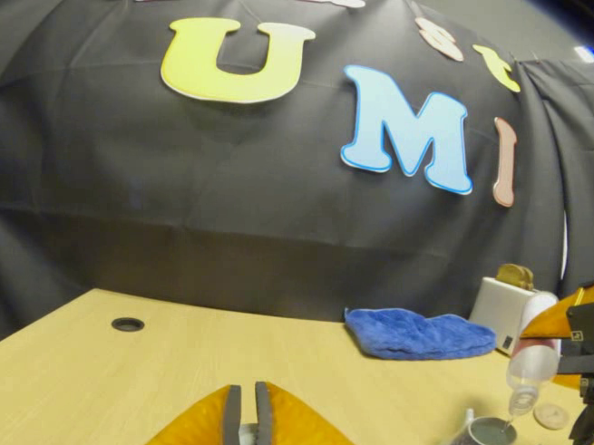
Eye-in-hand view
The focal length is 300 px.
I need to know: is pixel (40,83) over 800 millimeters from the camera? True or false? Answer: false
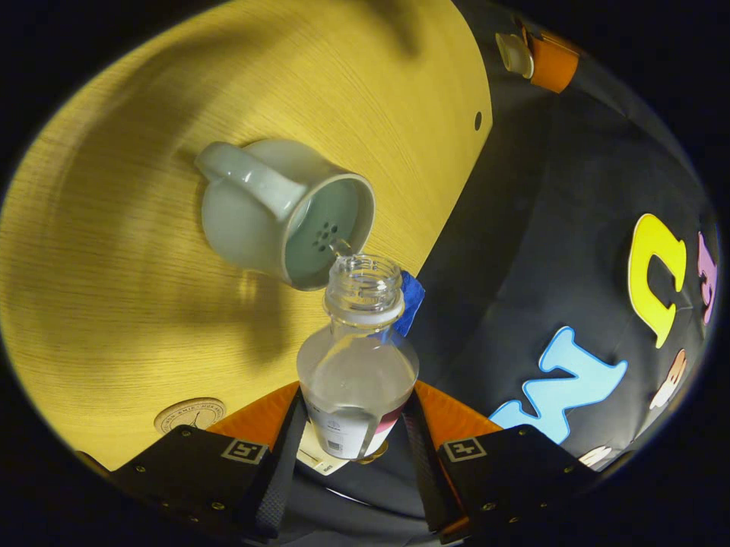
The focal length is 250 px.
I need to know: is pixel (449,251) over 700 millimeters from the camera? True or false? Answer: false
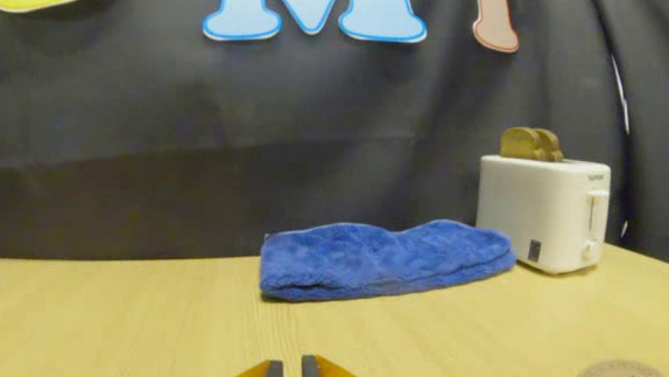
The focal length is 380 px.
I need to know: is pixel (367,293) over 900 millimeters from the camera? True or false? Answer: false
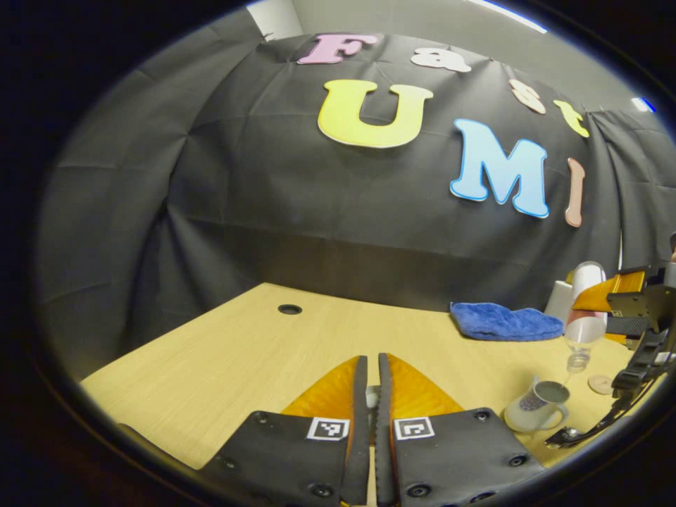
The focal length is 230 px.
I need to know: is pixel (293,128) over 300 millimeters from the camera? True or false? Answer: true
